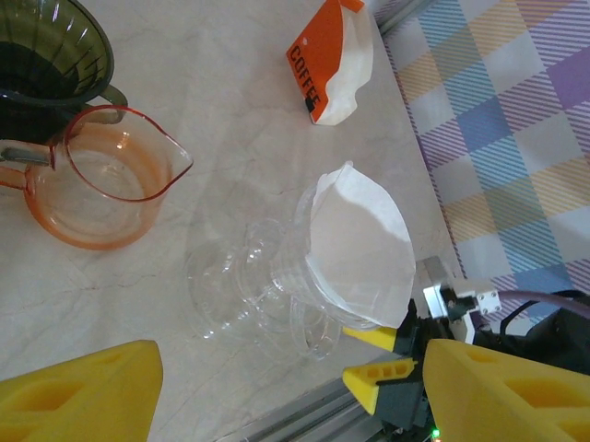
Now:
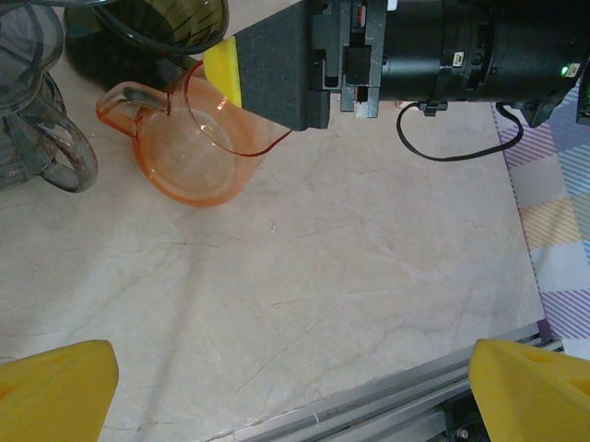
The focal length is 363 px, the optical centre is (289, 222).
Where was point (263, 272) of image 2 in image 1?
[181, 304]
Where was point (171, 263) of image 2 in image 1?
[79, 311]
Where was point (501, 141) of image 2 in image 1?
[421, 145]
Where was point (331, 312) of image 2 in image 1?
[257, 334]
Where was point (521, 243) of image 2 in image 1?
[446, 239]
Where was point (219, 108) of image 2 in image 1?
[119, 147]
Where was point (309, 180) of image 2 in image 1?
[225, 206]
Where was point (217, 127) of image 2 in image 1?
[121, 166]
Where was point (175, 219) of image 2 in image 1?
[81, 265]
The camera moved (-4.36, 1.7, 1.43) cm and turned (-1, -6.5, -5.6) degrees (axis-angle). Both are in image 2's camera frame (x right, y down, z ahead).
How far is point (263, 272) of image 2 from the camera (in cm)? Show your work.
Same point in image 1: (181, 304)
Lens distortion: small
With the camera's turn undone = (181, 304) rotated by (1, 6.5, 5.6) degrees = (218, 287)
Shift in x = 218 - 263 = -45 px
Pixels from centre = 218 - 289 = -71 px
Depth = (focal length · move right - pixels from centre · move ahead) / shift = (363 · (-4.36) - (-71) · 1.43) / (-45) = (-1582.68 - (-101.53)) / (-45) = -1481.15 / (-45) = 32.9 cm
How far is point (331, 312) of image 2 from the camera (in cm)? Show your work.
Same point in image 1: (257, 334)
Lens distortion: small
With the camera's turn undone = (257, 334) rotated by (1, 6.5, 5.6) degrees = (288, 325)
Shift in x = 288 - 331 = -43 px
Pixels from centre = 288 - 289 = -1 px
Depth = (focal length · move right - pixels from centre · move ahead) / shift = (363 · (-4.36) - (-1) · 1.43) / (-43) = (-1582.68 - (-1.43)) / (-43) = -1581.25 / (-43) = 36.8 cm
